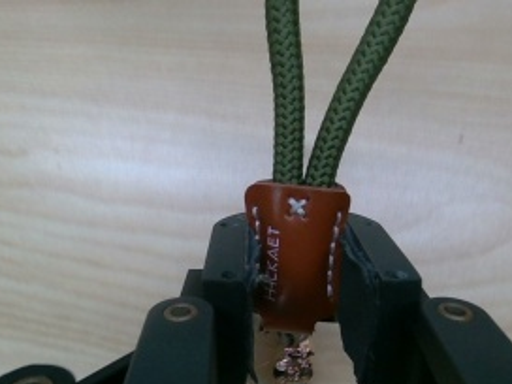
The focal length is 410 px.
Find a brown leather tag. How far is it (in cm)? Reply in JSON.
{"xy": [296, 213], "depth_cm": 9.0}
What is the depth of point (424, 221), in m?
0.169
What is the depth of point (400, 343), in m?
0.077
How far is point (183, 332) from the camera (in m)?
0.066
